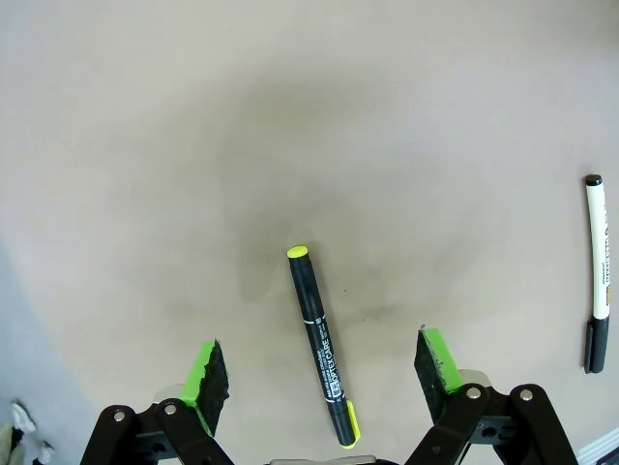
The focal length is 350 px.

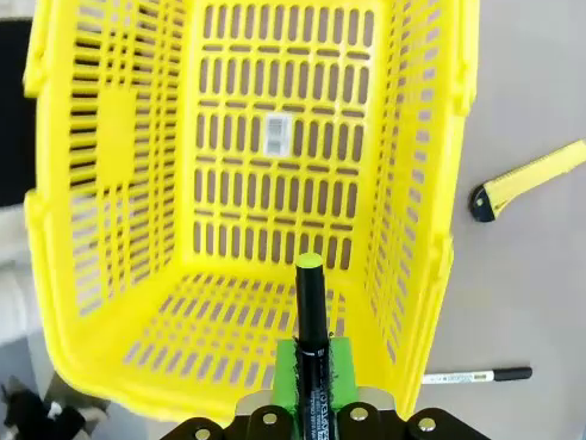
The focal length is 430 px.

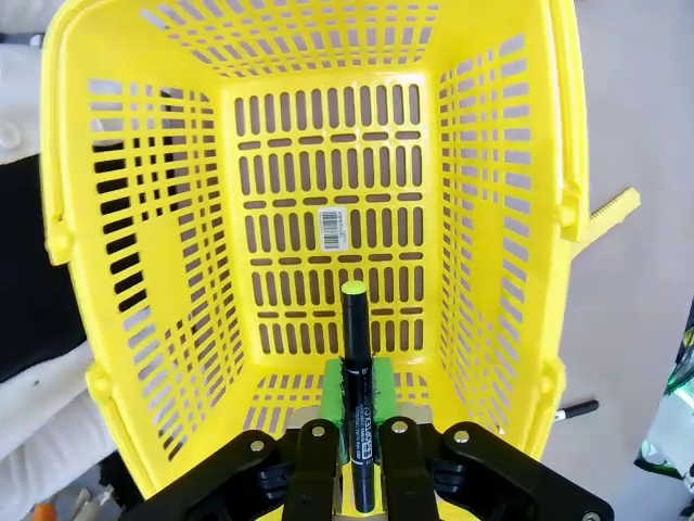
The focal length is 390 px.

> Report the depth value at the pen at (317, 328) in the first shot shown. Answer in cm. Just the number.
16.1
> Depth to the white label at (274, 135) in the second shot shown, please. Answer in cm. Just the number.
40.2
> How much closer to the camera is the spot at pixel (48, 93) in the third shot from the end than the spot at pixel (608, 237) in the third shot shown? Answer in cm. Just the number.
21.4
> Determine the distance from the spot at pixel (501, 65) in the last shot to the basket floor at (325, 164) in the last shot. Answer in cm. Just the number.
18.0
